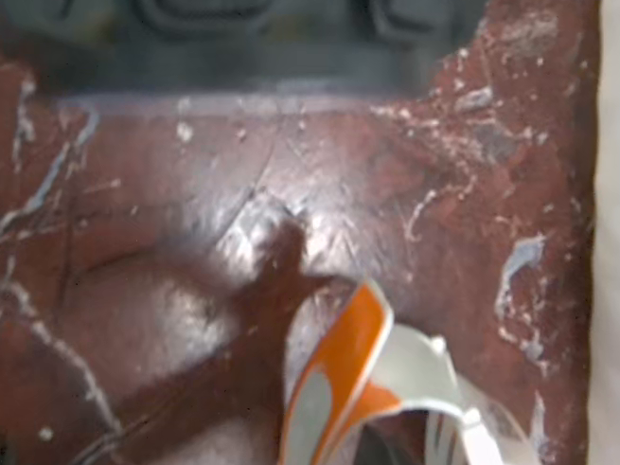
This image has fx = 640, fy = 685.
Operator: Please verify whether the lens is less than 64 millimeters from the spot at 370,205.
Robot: No.
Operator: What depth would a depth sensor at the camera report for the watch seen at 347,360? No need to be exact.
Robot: 104 millimeters.
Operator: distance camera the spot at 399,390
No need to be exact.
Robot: 101 millimeters.
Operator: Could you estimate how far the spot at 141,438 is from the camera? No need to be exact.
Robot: 109 millimeters.
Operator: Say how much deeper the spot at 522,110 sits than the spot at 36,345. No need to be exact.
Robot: 32 millimeters.
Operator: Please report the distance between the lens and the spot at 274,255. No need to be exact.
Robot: 110 millimeters.
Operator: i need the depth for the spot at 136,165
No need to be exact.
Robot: 93 millimeters.
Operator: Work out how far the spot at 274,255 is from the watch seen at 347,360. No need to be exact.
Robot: 19 millimeters.
